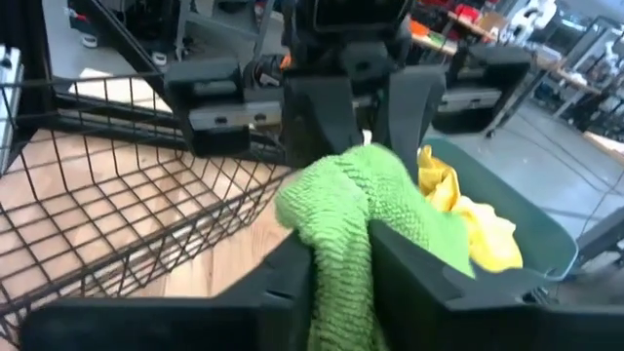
How far away from the viewer does the spot at (591,206) sit? Answer in meters. Just the number.
3.16
What depth does the camera see the spot at (225,128) at? Answer in meters. Just the number.
0.18
Okay, the spot at (424,266) versus the spot at (188,260): which one's closer to the camera?
spot at (424,266)
Report the point-to-point distance between the spot at (180,36) and the spot at (188,260). Answer in meters. Just the number.
2.34
Please report the distance between the lens and the spot at (180,36). Answer in meters. Just the number.
2.24
How much distance separates the camera from the spot at (597,272)? Answer in meters. Just the number.
2.24
Checking: how far is the spot at (53,14) from my camera right now? Answer in meters. Just the number.
2.13
